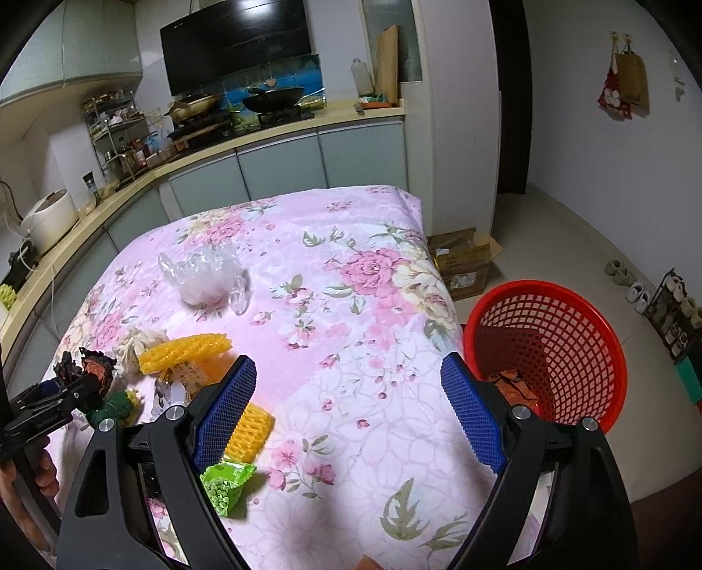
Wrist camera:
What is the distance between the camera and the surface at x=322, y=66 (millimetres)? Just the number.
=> 1182
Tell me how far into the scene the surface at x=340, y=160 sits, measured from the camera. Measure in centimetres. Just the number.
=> 109.7
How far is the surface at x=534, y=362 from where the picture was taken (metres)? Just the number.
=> 0.314
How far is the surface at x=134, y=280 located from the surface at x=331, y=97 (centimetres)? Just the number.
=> 149.9
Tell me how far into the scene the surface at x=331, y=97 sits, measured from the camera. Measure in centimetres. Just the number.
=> 132.2
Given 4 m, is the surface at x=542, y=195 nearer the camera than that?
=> Yep
